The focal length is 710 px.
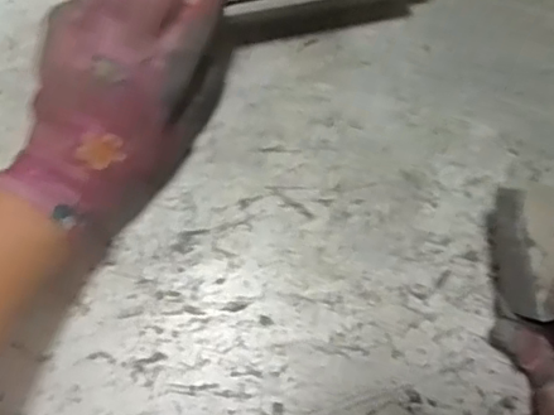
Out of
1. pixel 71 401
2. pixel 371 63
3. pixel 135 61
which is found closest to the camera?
pixel 135 61

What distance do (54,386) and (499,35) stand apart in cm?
38.0

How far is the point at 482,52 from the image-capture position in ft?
1.645

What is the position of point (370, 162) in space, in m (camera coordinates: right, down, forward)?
(0.063, -0.031, 0.481)

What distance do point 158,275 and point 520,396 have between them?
0.239 meters

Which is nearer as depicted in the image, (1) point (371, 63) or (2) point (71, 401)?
(2) point (71, 401)

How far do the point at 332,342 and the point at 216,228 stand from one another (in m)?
0.104

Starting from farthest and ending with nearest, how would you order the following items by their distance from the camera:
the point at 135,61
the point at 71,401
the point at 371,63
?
1. the point at 371,63
2. the point at 71,401
3. the point at 135,61

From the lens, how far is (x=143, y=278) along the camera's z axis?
46.2 centimetres

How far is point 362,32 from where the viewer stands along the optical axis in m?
0.498

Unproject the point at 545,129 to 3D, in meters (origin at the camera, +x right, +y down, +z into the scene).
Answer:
(0.183, -0.053, 0.489)

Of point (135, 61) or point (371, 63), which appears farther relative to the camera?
point (371, 63)

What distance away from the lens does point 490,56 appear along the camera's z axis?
19.72 inches

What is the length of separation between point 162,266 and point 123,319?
0.042 m

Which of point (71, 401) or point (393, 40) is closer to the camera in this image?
point (71, 401)

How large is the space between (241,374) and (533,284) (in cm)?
18.5

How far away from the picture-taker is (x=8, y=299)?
357mm

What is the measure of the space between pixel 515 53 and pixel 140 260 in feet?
0.968

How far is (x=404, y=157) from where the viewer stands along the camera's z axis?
48.1cm

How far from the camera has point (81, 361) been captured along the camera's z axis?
453 mm

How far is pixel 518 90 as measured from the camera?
496 mm

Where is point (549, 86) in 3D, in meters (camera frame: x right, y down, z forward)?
(0.188, -0.084, 0.497)

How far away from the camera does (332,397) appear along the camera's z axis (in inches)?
17.71
